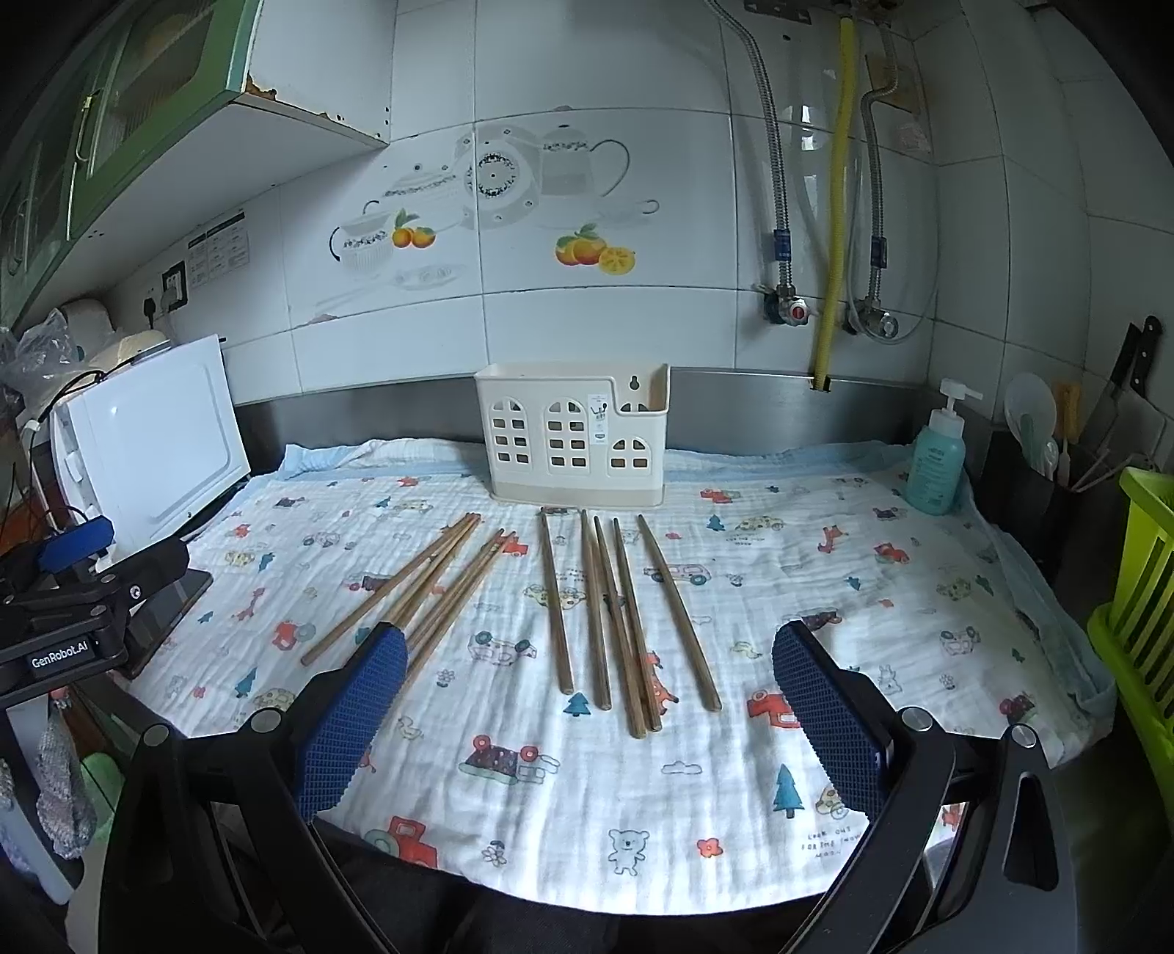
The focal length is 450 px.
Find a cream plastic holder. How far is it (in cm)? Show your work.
Pixel: (572, 432)
Endpoints: (484, 433), (665, 435)
Span in the image = √((665 − 484)² + (435 − 433)²) = 181 px
Physical span ≈ 18.7 cm
Depth = focal length × physical span / span in the image = 450 × 18.7 / 181 = 46.5 cm
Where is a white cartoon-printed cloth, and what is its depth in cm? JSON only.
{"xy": [499, 780], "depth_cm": 21.3}
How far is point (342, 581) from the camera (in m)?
0.372
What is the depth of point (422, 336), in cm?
56.7
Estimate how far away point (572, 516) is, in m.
0.460
